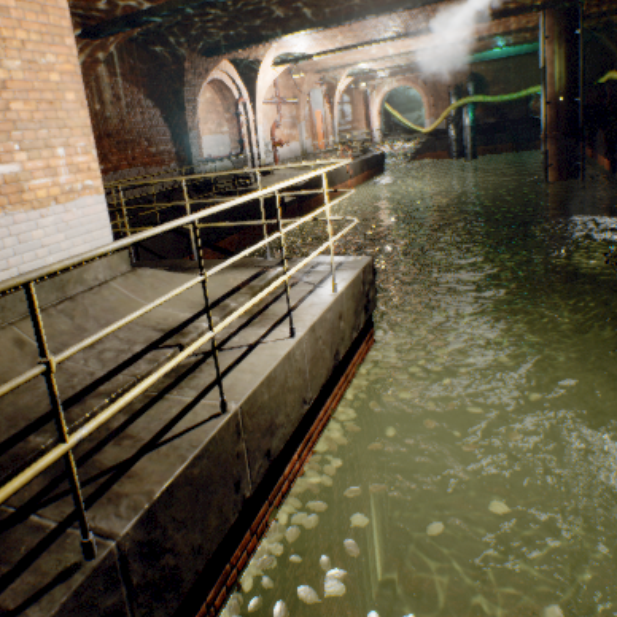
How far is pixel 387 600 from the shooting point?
7235mm

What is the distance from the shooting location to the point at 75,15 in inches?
343

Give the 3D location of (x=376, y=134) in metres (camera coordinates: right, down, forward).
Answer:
(4.76, -12.86, 37.01)

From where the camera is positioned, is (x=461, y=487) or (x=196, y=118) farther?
(x=196, y=118)

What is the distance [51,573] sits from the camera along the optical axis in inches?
87.7

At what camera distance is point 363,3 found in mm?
11743

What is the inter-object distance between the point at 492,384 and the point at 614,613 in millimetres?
6658

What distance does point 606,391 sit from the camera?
42.4 feet

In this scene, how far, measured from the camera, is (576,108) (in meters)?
18.3

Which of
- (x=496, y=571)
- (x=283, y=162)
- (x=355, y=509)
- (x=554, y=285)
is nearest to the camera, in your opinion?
(x=355, y=509)

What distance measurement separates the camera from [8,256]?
4.17 meters

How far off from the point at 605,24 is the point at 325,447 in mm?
25708

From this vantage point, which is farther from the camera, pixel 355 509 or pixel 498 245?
pixel 498 245

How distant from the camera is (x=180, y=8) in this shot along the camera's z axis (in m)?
8.67

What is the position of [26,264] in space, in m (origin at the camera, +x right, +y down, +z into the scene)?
(-2.61, -0.40, 4.35)

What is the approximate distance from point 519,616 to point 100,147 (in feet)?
39.0

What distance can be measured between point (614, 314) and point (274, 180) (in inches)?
458

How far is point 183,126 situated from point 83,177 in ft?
35.6

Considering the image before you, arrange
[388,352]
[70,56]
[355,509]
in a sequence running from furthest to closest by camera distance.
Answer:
[388,352] > [355,509] > [70,56]

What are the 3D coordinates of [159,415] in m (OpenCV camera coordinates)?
(-1.02, 0.71, 3.42)

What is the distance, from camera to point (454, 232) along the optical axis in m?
31.8

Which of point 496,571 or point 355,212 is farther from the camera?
point 355,212

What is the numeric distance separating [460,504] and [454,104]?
28009mm
